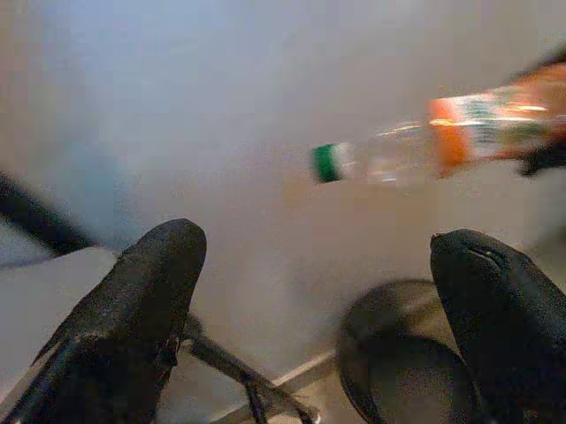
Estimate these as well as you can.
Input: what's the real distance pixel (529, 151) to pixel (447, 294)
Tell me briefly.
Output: About 176 mm apart.
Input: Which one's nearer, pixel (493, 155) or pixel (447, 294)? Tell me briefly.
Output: Pixel (447, 294), it seems.
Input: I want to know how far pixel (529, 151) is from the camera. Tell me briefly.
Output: The camera is 219 mm from pixel (529, 151).
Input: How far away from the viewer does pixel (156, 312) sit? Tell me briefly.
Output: 70 mm or so.
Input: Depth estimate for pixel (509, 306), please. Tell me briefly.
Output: Estimated at 68 mm.
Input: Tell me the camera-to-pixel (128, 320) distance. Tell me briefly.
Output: Around 62 mm.
